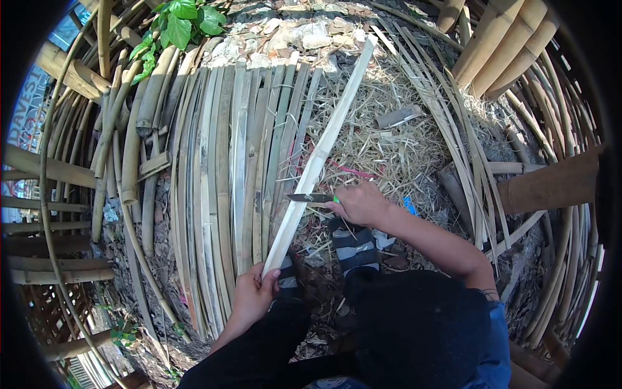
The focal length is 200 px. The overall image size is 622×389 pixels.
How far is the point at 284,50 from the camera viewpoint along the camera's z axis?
644mm

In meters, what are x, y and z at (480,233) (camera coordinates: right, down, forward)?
(0.435, 0.086, 0.356)

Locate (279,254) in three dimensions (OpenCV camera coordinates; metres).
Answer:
(-0.052, 0.101, 0.355)

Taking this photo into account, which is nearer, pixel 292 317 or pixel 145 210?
pixel 292 317

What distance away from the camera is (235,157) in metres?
0.533

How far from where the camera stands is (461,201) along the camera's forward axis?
1.440 feet

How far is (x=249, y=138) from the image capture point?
55.4cm

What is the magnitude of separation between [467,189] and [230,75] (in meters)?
0.822

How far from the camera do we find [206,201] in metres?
0.530

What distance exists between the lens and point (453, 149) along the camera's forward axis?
1.376 ft

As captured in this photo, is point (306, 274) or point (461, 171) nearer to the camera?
point (461, 171)

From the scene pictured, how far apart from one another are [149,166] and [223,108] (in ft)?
1.128

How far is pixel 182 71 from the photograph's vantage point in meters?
0.619

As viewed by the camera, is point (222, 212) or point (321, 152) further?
point (222, 212)

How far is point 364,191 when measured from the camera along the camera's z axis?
36.4cm

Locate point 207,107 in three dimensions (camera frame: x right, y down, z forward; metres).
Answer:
(-0.337, -0.311, 0.559)

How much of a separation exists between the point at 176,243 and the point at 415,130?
2.792 feet

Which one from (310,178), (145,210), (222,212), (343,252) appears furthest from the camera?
(145,210)

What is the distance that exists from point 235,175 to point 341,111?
33.1 centimetres

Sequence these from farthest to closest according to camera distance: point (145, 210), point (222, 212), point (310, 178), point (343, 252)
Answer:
point (145, 210), point (222, 212), point (343, 252), point (310, 178)

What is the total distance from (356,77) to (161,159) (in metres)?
0.642

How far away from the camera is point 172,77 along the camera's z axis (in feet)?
2.028

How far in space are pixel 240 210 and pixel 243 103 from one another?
0.319 m
